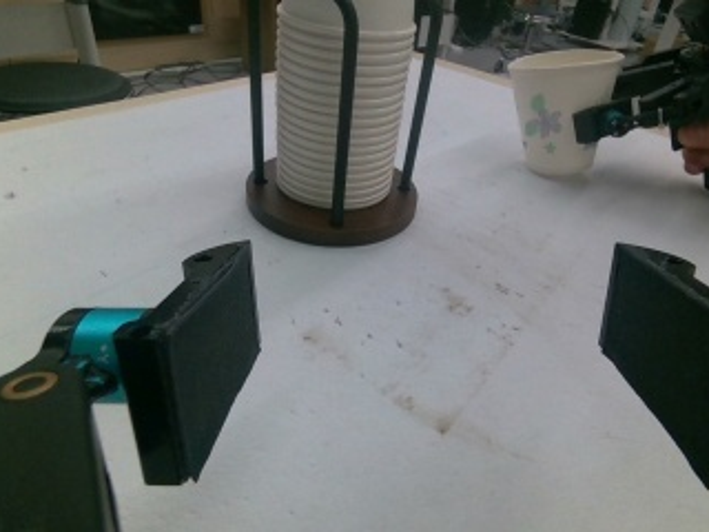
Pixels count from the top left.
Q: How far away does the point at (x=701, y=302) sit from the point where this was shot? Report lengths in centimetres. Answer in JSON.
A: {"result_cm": 7.3}
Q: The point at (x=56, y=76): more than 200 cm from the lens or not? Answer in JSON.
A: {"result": false}
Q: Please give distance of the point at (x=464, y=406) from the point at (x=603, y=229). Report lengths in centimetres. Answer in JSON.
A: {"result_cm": 19.7}
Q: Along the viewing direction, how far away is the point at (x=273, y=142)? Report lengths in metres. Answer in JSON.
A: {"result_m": 0.387}
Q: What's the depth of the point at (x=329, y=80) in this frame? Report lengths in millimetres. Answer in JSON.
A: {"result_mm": 241}
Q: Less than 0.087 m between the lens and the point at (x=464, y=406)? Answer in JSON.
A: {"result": false}
